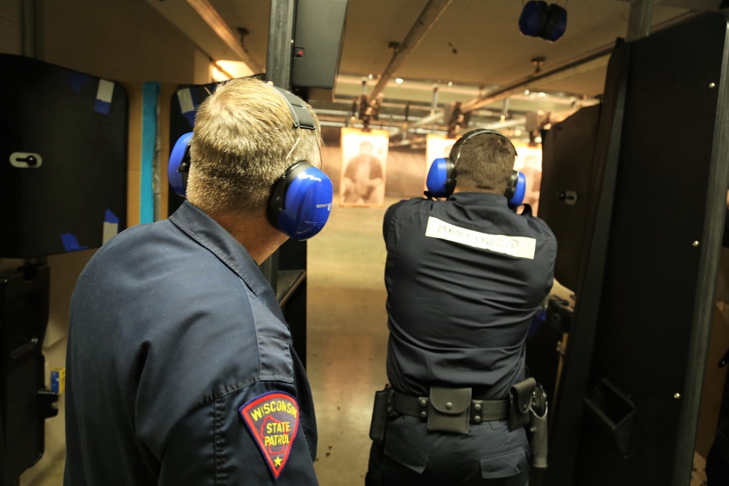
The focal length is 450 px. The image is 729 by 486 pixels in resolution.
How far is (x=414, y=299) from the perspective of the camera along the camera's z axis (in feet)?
5.09

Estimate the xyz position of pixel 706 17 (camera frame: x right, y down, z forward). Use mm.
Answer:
(939, -621, 1247)

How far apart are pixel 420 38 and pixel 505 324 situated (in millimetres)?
1642

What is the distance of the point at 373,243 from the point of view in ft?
24.2

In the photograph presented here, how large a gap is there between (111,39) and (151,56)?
359 millimetres

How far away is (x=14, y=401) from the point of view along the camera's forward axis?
190 centimetres

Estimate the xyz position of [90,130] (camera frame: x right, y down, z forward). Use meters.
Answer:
(-1.18, -0.48, 1.96)

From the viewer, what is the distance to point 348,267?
6.50 m

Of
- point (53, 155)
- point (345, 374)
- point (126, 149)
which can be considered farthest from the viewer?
point (345, 374)

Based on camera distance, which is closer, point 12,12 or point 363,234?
point 12,12

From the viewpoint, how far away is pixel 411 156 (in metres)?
7.35

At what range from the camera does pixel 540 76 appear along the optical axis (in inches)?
121

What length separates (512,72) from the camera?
3.76 metres

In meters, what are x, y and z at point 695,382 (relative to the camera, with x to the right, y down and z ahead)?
(0.93, 0.39, 1.28)

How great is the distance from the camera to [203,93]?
210cm

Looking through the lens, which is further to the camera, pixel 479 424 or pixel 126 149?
pixel 126 149

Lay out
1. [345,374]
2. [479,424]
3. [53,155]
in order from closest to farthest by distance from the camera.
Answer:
[479,424] → [53,155] → [345,374]

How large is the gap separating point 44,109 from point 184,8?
1.11 meters

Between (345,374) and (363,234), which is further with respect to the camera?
(363,234)

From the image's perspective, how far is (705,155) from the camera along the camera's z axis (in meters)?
1.25

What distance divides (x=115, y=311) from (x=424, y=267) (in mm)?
1056

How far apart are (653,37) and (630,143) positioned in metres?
0.34

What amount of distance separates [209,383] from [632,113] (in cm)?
166
